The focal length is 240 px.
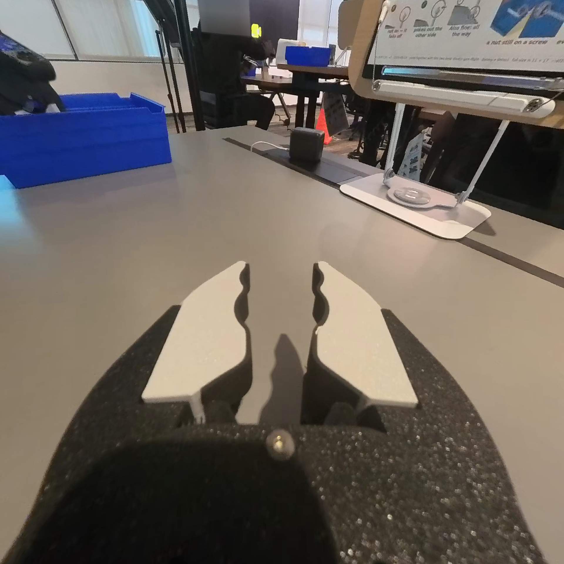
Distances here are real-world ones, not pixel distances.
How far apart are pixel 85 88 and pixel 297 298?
5345 millimetres

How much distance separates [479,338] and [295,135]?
53.2 centimetres

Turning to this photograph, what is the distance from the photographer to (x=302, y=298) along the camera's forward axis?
250 mm

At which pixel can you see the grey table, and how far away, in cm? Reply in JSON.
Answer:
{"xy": [152, 244], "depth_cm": 30.6}

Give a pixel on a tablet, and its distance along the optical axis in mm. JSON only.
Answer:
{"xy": [457, 55], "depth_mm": 286}

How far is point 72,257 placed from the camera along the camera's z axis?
0.28 m

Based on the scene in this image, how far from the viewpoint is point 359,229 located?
1.161ft

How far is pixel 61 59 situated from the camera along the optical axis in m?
3.31

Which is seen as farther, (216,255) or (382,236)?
(382,236)

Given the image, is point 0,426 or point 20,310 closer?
point 0,426

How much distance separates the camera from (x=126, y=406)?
0.06m

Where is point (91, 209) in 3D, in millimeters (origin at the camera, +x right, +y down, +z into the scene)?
(-291, -111, 362)

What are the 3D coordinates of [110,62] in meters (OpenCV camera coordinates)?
(-2.617, -3.342, 3.606)

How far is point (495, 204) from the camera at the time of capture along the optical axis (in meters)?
0.85

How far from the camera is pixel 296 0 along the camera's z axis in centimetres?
357.5

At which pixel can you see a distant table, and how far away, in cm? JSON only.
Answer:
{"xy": [311, 68], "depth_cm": 171.2}

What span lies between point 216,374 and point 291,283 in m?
0.20

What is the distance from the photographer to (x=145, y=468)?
0.149ft

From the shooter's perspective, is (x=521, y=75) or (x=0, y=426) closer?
(x=0, y=426)

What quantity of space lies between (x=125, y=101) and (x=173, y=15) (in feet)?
4.78
